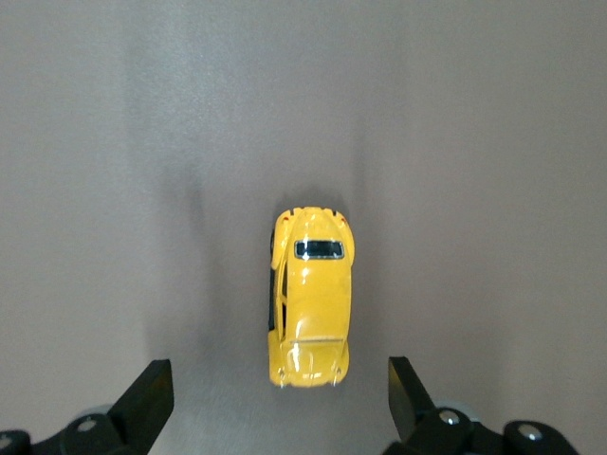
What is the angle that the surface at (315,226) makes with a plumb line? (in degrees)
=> 52 degrees
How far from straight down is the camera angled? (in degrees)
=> 11 degrees
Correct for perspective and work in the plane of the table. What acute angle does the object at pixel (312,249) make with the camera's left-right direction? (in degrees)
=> 88 degrees
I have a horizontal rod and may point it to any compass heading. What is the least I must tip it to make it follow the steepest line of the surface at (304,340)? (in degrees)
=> 18 degrees
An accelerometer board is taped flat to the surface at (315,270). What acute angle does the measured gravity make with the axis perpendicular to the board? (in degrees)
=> 8 degrees
